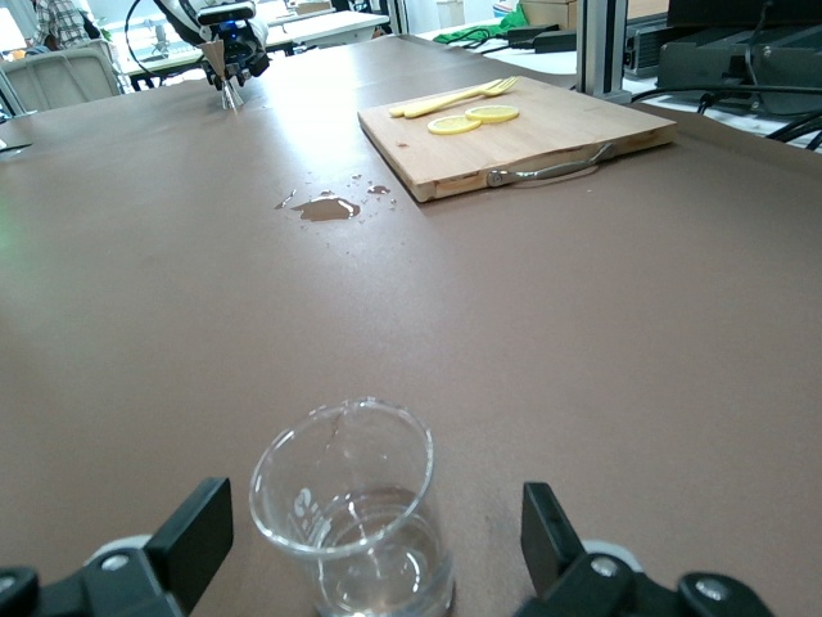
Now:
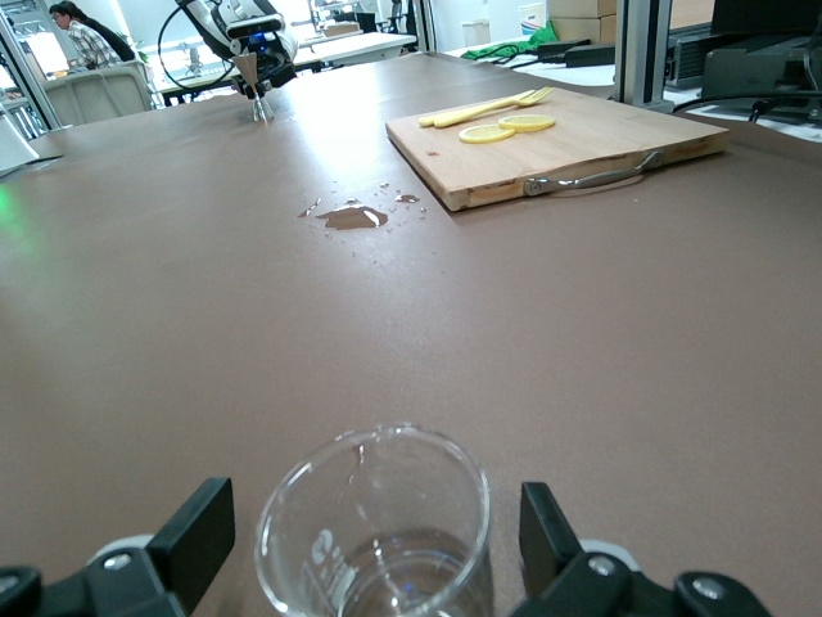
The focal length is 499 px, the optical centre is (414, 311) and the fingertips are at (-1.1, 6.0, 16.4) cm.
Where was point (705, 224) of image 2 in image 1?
[649, 213]
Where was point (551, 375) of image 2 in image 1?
[504, 355]
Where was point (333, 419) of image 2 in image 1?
[311, 397]
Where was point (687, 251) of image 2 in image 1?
[631, 239]
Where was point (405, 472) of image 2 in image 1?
[370, 438]
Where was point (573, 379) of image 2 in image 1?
[523, 358]
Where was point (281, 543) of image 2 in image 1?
[270, 495]
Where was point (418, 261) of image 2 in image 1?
[387, 251]
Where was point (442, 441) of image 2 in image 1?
[396, 410]
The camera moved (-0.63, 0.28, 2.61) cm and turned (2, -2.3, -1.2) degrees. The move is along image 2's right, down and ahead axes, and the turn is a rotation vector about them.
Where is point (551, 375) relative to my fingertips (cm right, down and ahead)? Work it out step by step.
In image 1: (504, 355)
Lens distortion: small
Corrected for the turn = (504, 355) rotated by (-2, 2.3, 1.2) degrees = (524, 375)
Shift in x = 524 − 551 = -27 px
Pixels from centre = 524 − 414 = 110 px
Depth = (focal length × move right − pixels from centre × move ahead) / shift = (499 × (-0.63) − 110 × 2.61) / (-27) = (-314.37 − 287.1) / (-27) = -601.47 / (-27) = 22.3 cm
Right of the camera = (x − centre x) × depth / focal length = (551 − 414) × 22.3 / 499 = 6.1 cm
Down from the camera = (y − centre y) × depth / focal length = (375 − 311) × 22.3 / 499 = 2.9 cm
Offset = (right, down, depth) − fingertips = (6.1, 2.9, 22.3) − (-1.1, 6.0, 16.4) = (7.2, -3.1, 5.9) cm
If I closed now, would that point be between the fingertips? no
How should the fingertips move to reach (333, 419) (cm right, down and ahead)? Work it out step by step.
In image 1: (311, 397)
Lens distortion: small
Corrected for the turn = (311, 397) rotated by (-2, 2.3, 1.2) degrees = (329, 412)
Shift in y = 412 − 419 = -7 px, too small to triangulate
Depth by eye ≈ 21.3 cm
Right of the camera = (x − centre x) × depth / focal length = (333 − 414) × 21.3 / 499 = -3.5 cm
Down from the camera = (y − centre y) × depth / focal length = (419 − 311) × 21.3 / 499 = 4.6 cm
Offset = (right, down, depth) − fingertips = (-3.5, 4.6, 21.3) − (-1.1, 6.0, 16.4) = (-2.4, -1.4, 4.9) cm
If I closed now, would that point be between the fingertips? no
